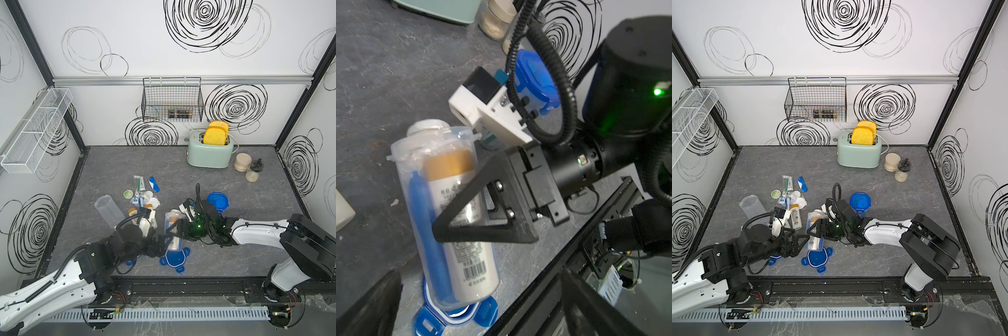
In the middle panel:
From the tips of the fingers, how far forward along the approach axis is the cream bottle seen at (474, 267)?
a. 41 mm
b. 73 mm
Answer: a
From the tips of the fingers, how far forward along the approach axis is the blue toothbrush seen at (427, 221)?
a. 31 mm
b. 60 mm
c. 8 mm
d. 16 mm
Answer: b
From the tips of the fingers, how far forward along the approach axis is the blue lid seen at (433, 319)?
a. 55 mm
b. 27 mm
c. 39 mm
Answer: a
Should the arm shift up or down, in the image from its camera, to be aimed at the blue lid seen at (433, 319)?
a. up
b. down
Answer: b
